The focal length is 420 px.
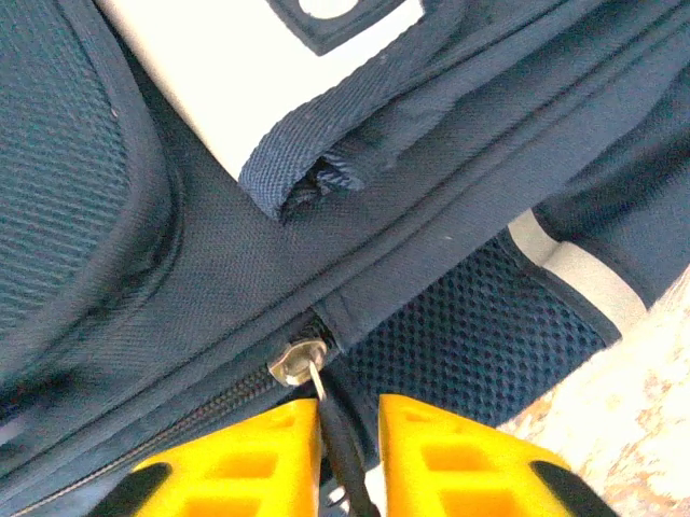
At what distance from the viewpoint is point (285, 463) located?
0.065 m

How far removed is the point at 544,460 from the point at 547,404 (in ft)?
0.483

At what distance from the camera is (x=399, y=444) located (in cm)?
6.9

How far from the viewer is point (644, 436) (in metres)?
0.186

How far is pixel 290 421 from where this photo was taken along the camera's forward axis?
0.079 meters

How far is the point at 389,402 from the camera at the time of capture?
87 mm

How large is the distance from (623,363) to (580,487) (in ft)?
0.537

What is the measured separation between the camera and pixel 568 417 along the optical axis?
0.191 metres

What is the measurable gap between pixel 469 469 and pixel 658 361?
0.545ft

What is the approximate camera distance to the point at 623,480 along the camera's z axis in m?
0.186

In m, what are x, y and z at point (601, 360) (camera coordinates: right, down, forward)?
(0.116, 0.046, 0.190)

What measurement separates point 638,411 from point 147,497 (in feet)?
0.685

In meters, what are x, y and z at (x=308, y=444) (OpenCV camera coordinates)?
(-0.006, 0.031, 0.071)

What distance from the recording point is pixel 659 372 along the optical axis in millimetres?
187

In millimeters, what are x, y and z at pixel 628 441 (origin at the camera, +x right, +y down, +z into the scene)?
(126, 82, 187)

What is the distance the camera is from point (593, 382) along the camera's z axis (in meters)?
0.190
